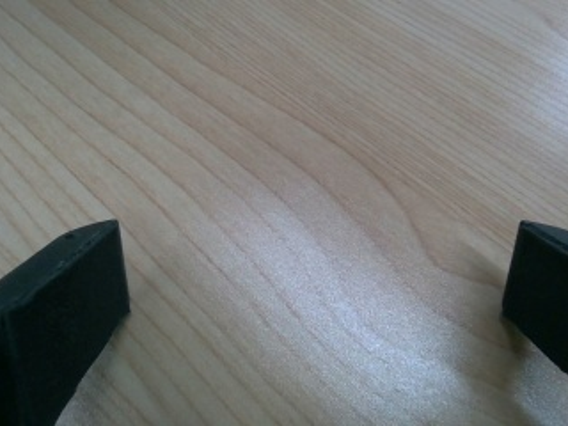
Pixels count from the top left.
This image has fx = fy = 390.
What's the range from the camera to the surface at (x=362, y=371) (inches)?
3.6in
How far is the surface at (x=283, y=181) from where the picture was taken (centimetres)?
11.2cm
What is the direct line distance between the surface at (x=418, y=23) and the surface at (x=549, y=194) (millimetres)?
76mm
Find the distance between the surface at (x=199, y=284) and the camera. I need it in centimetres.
9.9cm
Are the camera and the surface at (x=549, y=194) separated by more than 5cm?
Yes
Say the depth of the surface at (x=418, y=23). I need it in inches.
5.6in
